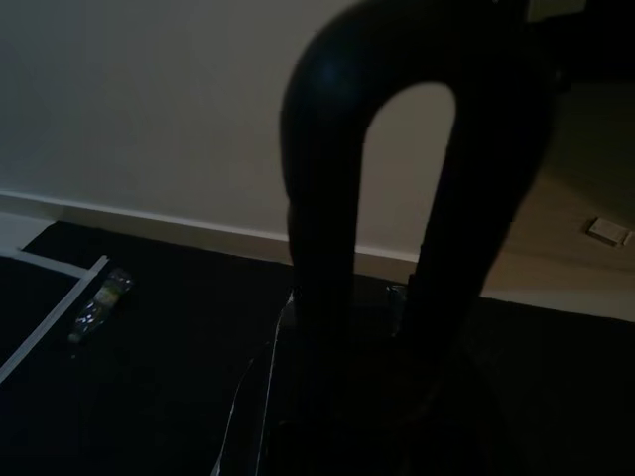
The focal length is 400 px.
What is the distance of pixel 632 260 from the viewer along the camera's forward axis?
0.917 metres

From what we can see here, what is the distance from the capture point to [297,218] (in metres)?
0.063

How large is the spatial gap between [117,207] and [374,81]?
1111 millimetres

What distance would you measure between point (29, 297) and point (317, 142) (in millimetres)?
1137

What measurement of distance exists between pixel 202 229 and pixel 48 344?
1.325 feet

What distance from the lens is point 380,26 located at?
75 mm

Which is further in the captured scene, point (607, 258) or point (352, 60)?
point (607, 258)

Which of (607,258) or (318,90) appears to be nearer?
(318,90)

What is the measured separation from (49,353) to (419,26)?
1.019 m

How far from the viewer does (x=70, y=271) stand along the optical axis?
3.267ft

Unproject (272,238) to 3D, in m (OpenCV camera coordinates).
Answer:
(-0.101, 0.010, 0.917)

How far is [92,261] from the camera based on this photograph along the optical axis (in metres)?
1.013

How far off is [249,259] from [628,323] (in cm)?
81.6

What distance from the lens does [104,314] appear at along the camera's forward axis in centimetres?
88.1

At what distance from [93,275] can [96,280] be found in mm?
20

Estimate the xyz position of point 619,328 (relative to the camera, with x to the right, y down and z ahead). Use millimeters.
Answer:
(603, 188, 798)

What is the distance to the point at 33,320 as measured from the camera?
904 mm

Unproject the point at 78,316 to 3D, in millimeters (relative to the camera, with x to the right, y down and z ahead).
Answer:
(-520, 181, 877)

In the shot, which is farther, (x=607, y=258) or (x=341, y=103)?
(x=607, y=258)

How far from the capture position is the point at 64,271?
3.273ft

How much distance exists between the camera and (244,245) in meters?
0.960
